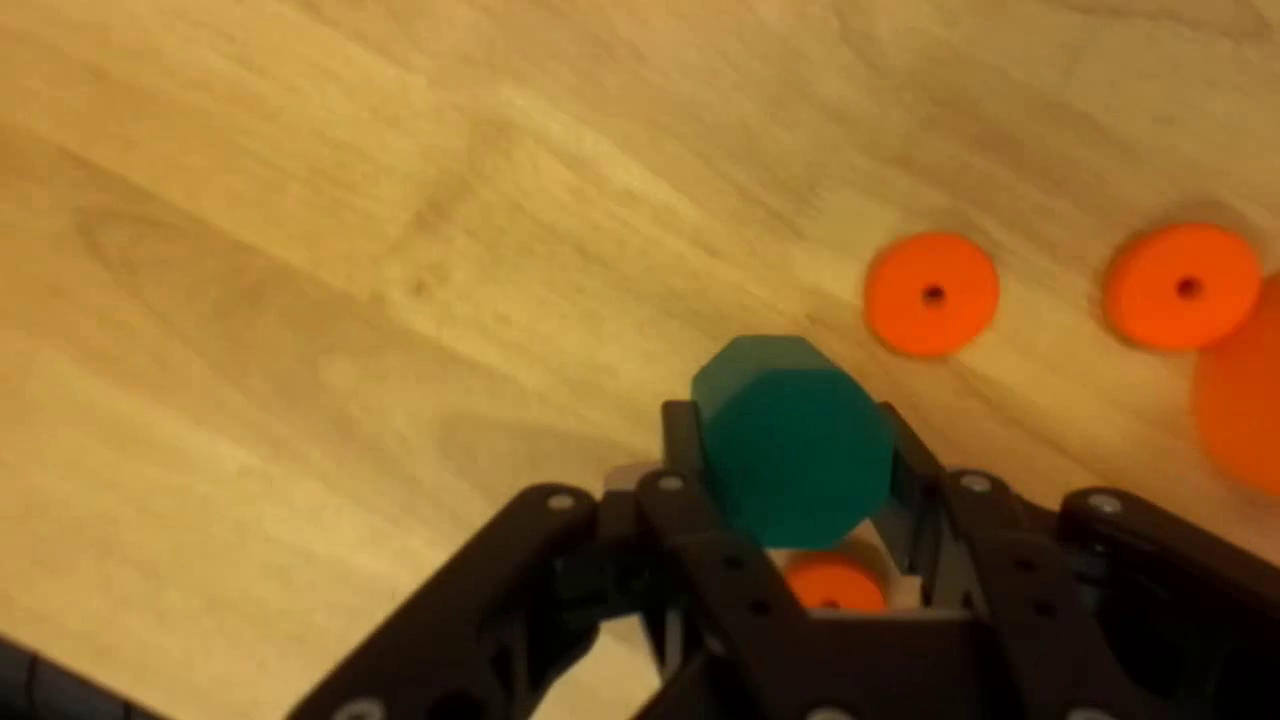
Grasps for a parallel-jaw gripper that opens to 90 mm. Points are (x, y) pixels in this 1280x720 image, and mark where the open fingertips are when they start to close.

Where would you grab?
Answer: [[855, 360], [999, 214]]

